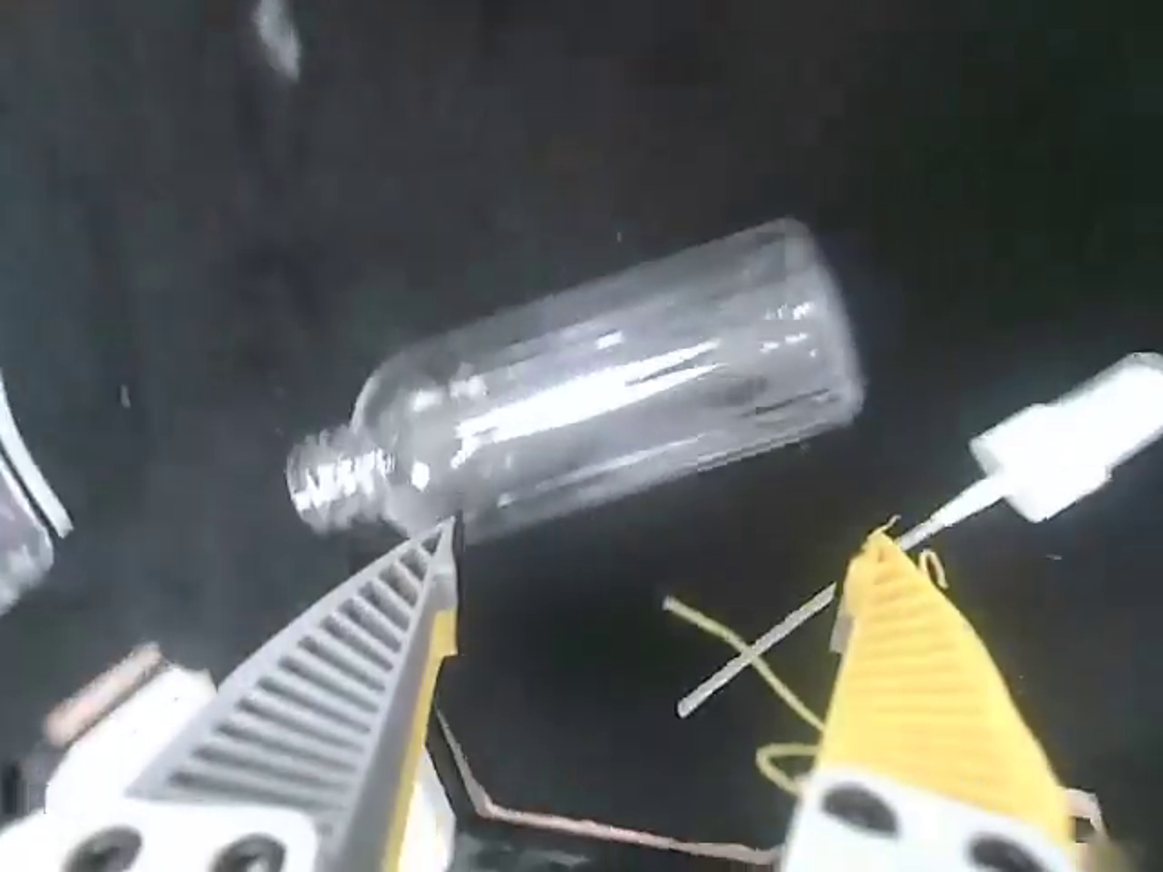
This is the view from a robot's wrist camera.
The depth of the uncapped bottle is 188 mm.
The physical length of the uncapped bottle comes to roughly 138 mm.
